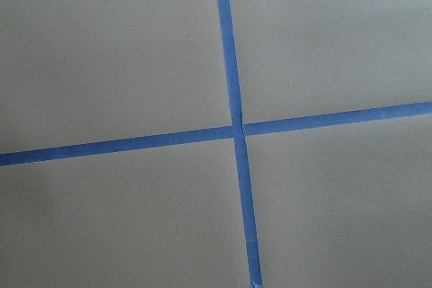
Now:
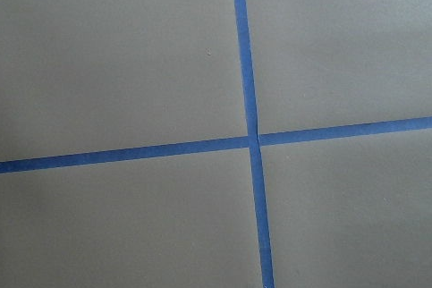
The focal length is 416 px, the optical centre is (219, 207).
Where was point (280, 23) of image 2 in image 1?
[264, 7]
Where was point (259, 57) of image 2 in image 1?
[243, 43]
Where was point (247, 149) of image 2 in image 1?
[231, 140]
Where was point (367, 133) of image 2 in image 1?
[356, 121]
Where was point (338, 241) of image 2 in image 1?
[327, 233]
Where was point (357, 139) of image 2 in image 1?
[346, 127]
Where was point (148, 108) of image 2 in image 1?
[128, 98]
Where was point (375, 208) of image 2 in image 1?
[365, 199]
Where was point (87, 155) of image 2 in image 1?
[65, 148]
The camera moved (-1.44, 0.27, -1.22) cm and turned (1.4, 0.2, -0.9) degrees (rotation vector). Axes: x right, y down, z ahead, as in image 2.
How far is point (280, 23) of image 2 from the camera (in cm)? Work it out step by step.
In image 1: (264, 7)
Lens distortion: small
Corrected for the turn = (264, 7) rotated by (-1.4, -0.2, 0.9) degrees = (265, 20)
Shift in x = 265 - 280 = -15 px
Pixels from centre = 265 - 219 = 46 px
Depth = (focal length * move right - pixels from centre * move ahead) / shift = (416 * (-1.44) - 46 * (-1.22)) / (-15) = (-599.04 - (-56.12)) / (-15) = -542.92 / (-15) = 36.2 cm
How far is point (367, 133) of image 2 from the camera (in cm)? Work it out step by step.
In image 1: (356, 121)
Lens distortion: small
Corrected for the turn = (356, 121) rotated by (-1.4, -0.2, 0.9) degrees = (355, 134)
Shift in x = 355 - 367 = -12 px
Pixels from centre = 355 - 219 = 136 px
Depth = (focal length * move right - pixels from centre * move ahead) / shift = (416 * (-1.44) - 136 * (-1.22)) / (-12) = (-599.04 - (-165.92)) / (-12) = -433.12 / (-12) = 36.1 cm
